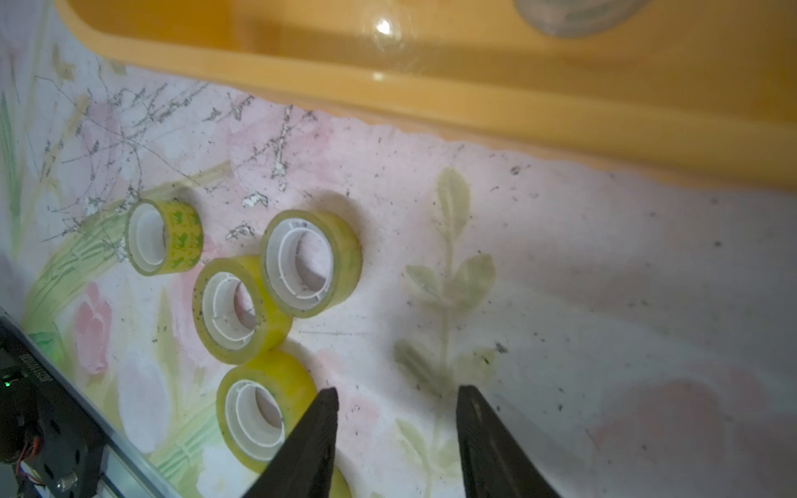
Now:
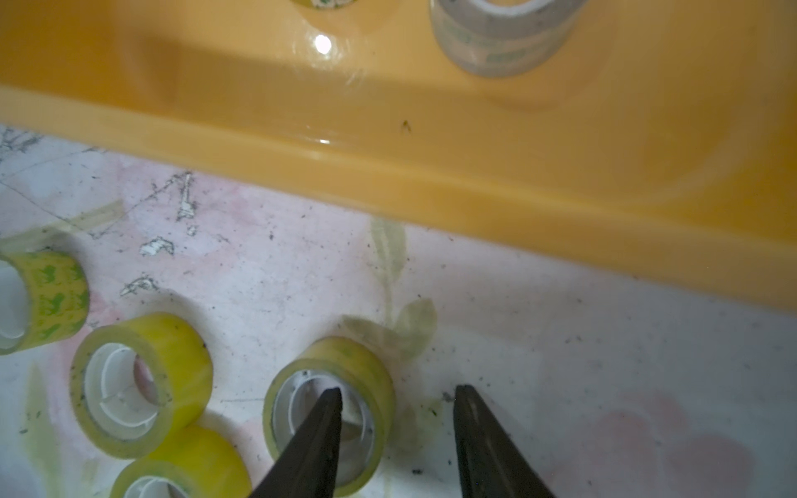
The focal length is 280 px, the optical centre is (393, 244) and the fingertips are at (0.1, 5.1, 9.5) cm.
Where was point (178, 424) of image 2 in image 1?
[266, 345]
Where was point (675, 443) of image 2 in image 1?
[747, 420]
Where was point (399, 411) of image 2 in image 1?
[453, 356]
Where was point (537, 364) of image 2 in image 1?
[596, 324]
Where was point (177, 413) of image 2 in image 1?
[268, 334]
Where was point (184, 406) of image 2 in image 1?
[272, 330]
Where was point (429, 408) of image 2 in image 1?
[482, 356]
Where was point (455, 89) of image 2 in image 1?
[529, 51]
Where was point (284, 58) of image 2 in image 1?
[368, 32]
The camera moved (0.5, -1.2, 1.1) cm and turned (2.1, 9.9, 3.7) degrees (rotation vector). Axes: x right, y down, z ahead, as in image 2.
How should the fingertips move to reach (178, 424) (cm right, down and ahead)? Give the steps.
Same point in image 1: (266, 345)
Lens distortion: small
With the camera's turn undone = (266, 345) rotated by (-2.1, -9.9, -3.7) degrees = (208, 378)
Shift in y = 378 - 424 = -46 px
Pixels from centre = 378 - 244 = 134 px
Depth = (focal length * move down - pixels from centre * move ahead) / shift = (280 * (-1.2) - 134 * 1.1) / (-46) = (-336 - 147.4) / (-46) = -483.4 / (-46) = 10.5 cm
Right of the camera ~ -8.1 cm
Down from the camera ~ 6.3 cm
From the fingertips = (right, down, depth) - fingertips = (-8.1, 6.3, 10.5) - (0.1, 5.1, 9.5) = (-8.2, 1.2, 1.0) cm
Between the fingers? no
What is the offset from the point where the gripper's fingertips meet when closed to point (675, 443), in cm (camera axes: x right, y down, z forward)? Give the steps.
Same point in image 1: (747, 420)
Lens distortion: small
With the camera's turn undone = (747, 420) rotated by (-2.1, -9.9, -3.7) degrees = (657, 384)
Shift in y = 384 - 443 = -59 px
Pixels from centre = 384 - 244 = 140 px
Depth = (focal length * move down - pixels from centre * move ahead) / shift = (280 * (-1.2) - 140 * 1.1) / (-59) = (-336 - 154) / (-59) = -490 / (-59) = 8.3 cm
Right of the camera ~ 8.4 cm
Down from the camera ~ 5.5 cm
From the fingertips = (right, down, depth) - fingertips = (8.4, 5.5, 8.3) - (0.1, 5.1, 9.5) = (8.3, 0.4, -1.2) cm
Between the fingers? no
